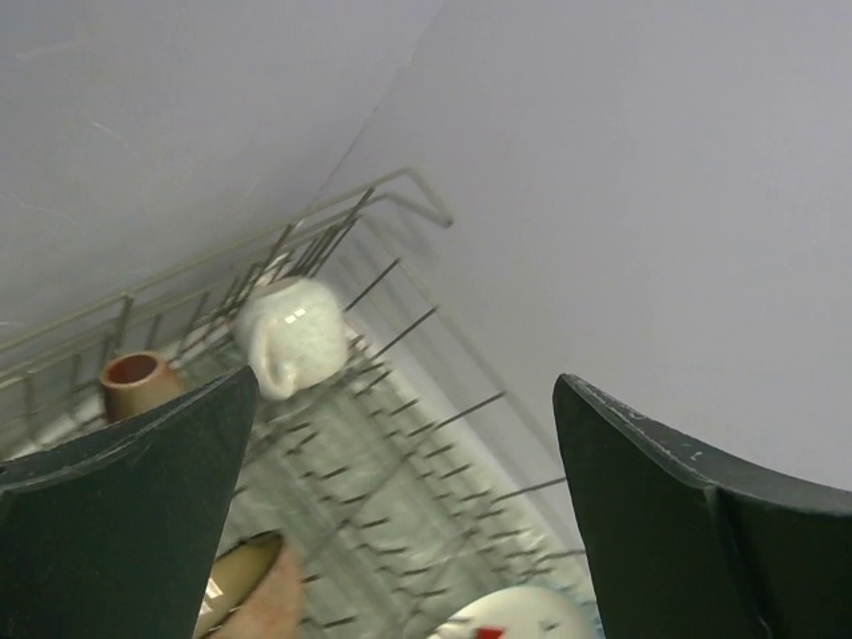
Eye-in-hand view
Question: To bring the mug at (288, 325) to the middle of the view, should the image content be dragged left or right?
Answer: right

Question: If a wipe transition reveals the image starting from the left edge, is the gripper revealed after or before the mug?
Answer: after

Question: Dragging the tan bowl at (253, 598) to the right in the image: away from the centre or toward the centre?
Answer: toward the centre

Question: For a grab at the centre of this view, which way would the grab be too far relative to the tan bowl at (253, 598), right or left?
Answer: right

